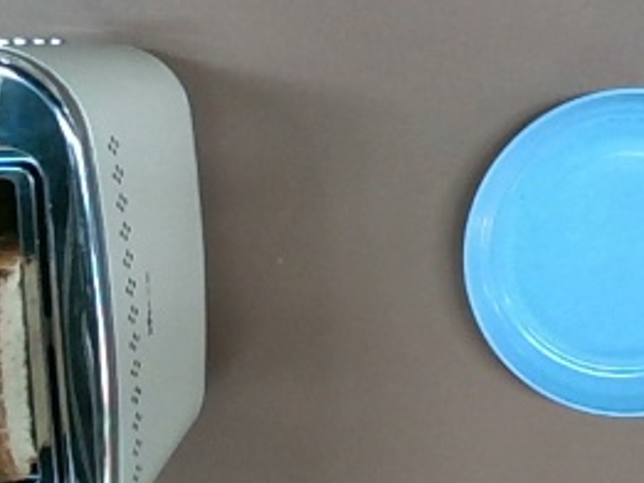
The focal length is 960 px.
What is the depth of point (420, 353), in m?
0.599
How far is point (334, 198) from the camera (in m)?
0.583
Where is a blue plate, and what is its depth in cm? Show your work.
Location: (635, 235)
Edge pixels: (632, 89), (632, 415)
Apparent size = 415 - 89 = 326 px
Actual size: about 19.8 cm
Distance = focal length * actual size / apparent size = 960 * 19.8 / 326 = 58.3 cm
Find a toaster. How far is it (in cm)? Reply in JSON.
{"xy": [55, 144], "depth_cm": 39.7}
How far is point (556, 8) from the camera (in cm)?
56.1
